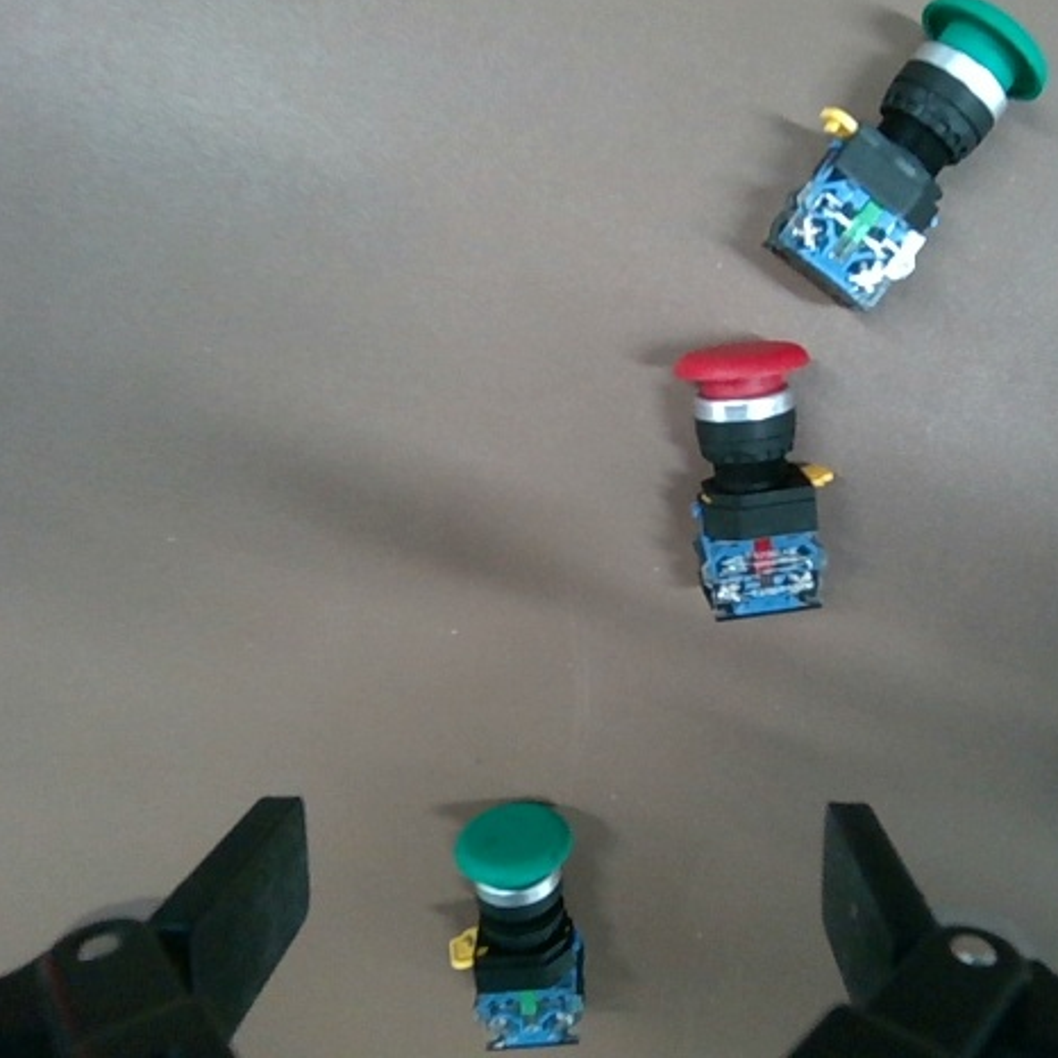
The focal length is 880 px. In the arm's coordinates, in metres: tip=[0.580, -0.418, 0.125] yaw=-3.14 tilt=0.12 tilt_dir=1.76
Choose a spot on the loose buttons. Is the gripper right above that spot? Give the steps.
Loose buttons: pixel (561, 854)
Spot straight below the gripper: (582, 633)
Offset right in the picture: about -0.008 m
Offset up in the picture: about -0.067 m
Picture right, in the arm's axes = (cos(yaw), sin(yaw)) = (cos(-3.14), sin(-3.14)) = (-1.000, -0.002)
Picture up, in the arm's axes = (-sin(yaw), cos(yaw)) = (0.002, -1.000)
Move = offset right * picture right + offset up * picture up = -0.008 * (-1.000, -0.002) + (-0.067) * (0.002, -1.000) = (0.008, 0.067) m
Goal = tip + move = (0.580, -0.418) + (0.008, 0.067) = (0.588, -0.351) m
Length of the move = sqrt(0.008^2 + 0.067^2) = 0.067 m
Lined up (within 0.02 m)? 0.067 >= 0.02, so no
